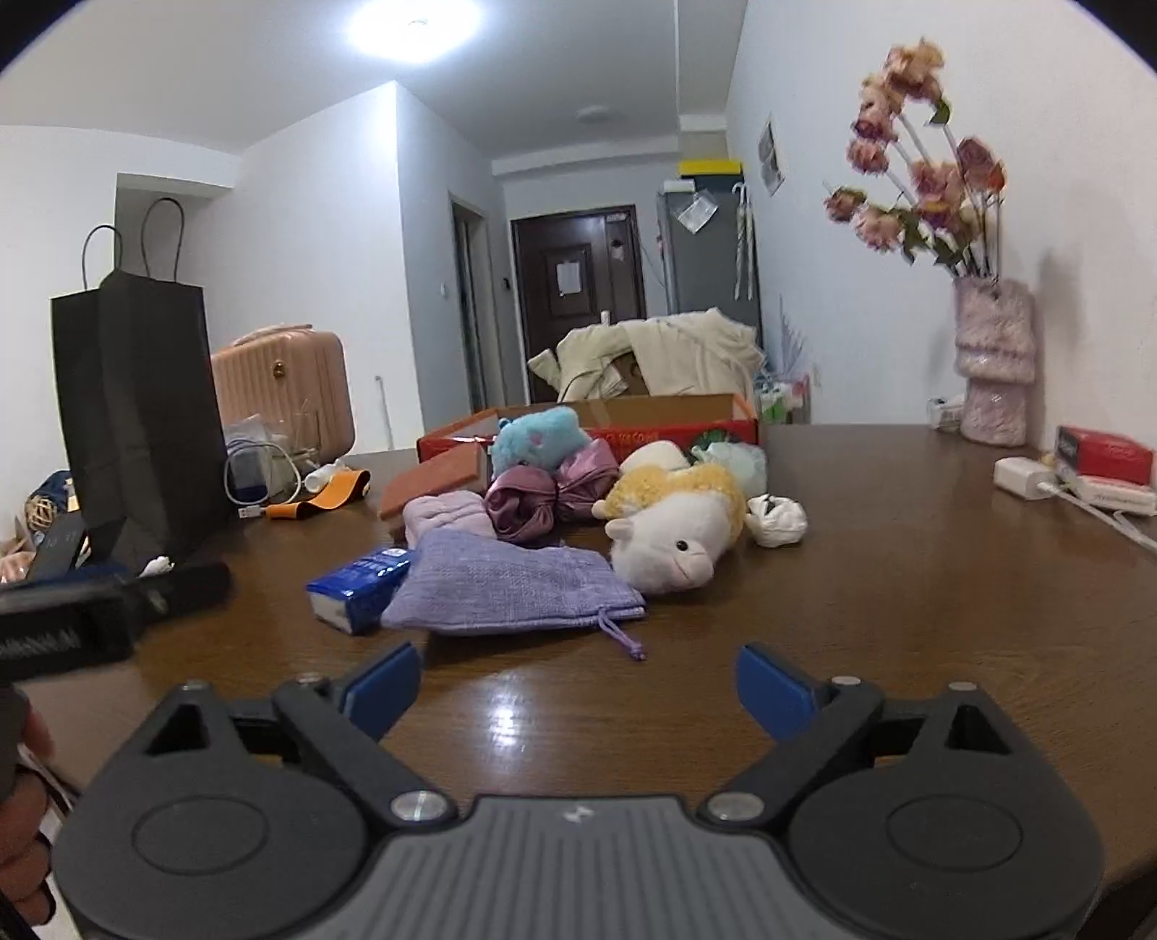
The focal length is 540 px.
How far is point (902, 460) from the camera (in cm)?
55.8
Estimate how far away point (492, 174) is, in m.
4.135
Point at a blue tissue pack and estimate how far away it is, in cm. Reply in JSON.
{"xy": [351, 599], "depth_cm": 29.7}
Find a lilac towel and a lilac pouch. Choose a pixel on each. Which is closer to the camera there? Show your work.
Lilac towel: pixel (460, 510), depth ≈ 38.6 cm
Lilac pouch: pixel (468, 582), depth ≈ 28.2 cm
Compare the depths: 28.2 < 38.6
Closer to the camera: lilac pouch
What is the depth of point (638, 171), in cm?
417.1
